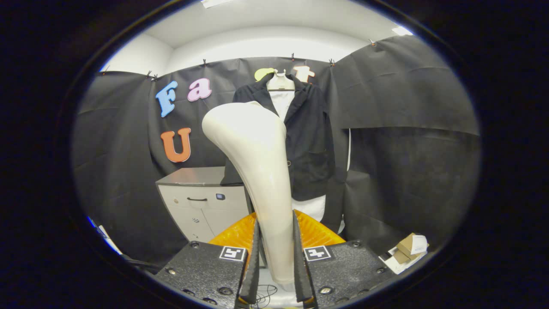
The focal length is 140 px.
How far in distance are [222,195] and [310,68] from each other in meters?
1.377

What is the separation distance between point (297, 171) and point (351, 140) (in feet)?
2.605

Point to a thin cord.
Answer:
(263,296)

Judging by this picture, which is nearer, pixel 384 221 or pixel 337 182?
pixel 384 221

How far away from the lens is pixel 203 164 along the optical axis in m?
0.986

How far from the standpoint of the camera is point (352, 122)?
916 millimetres

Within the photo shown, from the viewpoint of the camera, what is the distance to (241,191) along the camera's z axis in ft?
1.913

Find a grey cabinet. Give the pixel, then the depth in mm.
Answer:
(201, 201), 571 mm

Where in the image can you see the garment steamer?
(257, 163)

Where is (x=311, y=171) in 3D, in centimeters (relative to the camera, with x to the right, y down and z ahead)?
(14.8, 7.7, 60.2)

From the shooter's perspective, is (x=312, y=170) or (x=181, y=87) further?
(x=181, y=87)

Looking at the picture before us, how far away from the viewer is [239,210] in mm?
599

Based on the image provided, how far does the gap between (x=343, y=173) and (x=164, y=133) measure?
165.0cm

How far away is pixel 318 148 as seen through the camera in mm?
597

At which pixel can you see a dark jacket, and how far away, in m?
[309, 141], 0.591 m

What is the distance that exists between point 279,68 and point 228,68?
1.455 feet

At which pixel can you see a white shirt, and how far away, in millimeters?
(281, 103), 571 millimeters

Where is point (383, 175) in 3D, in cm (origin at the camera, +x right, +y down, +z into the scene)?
(74.4, 15.8, 76.2)

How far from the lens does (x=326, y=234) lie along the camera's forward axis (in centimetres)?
8.5

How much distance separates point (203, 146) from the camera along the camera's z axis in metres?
0.963

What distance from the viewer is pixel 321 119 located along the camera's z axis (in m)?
0.598

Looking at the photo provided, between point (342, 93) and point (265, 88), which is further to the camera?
point (342, 93)
